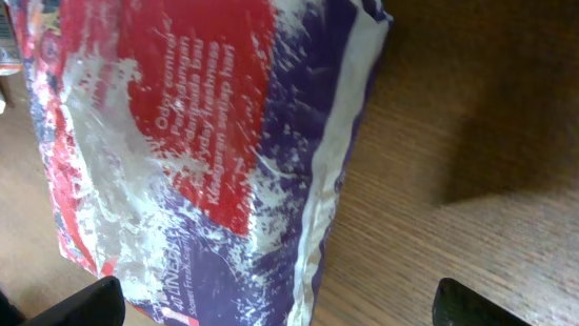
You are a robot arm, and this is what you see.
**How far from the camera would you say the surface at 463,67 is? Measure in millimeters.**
101 mm

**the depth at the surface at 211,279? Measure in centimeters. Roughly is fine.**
10 cm

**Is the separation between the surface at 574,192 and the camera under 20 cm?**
yes

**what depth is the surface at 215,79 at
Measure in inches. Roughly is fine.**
3 in

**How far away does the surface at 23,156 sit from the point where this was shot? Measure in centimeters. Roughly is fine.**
27 cm

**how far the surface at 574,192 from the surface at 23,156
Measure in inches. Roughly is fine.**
14 in

